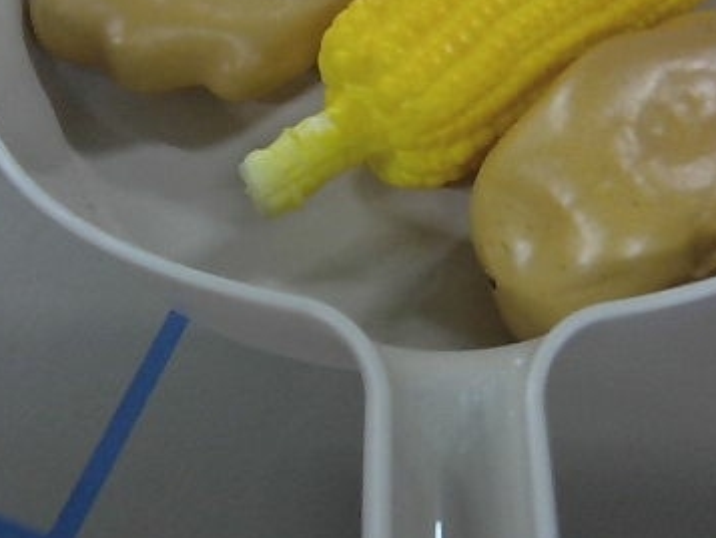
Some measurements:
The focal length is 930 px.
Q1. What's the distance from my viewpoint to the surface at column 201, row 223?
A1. 22.1 cm or so.

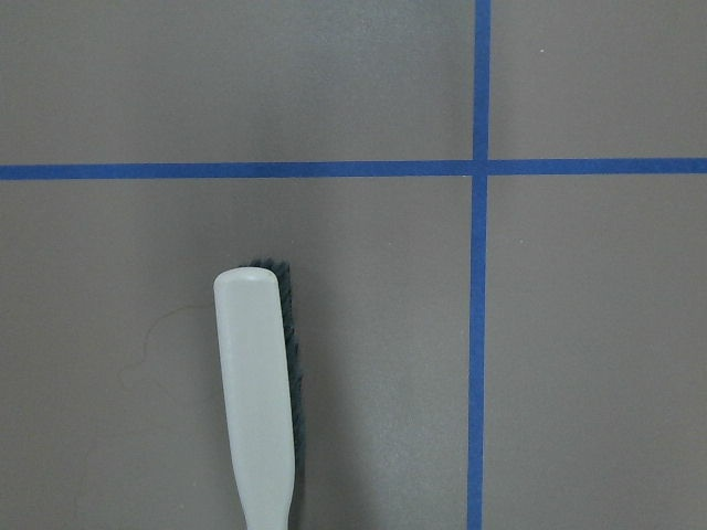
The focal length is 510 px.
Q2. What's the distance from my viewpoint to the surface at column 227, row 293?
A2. 29.5 cm or so.

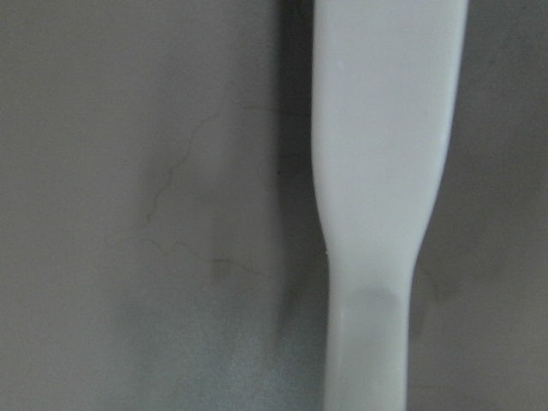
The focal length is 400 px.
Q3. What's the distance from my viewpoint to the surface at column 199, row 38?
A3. 15.7 cm or so.

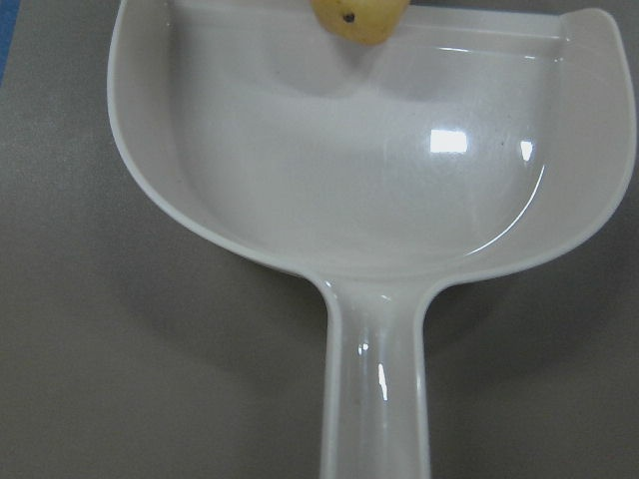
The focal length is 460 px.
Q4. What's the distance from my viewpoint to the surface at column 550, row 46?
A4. 24.5 cm or so.

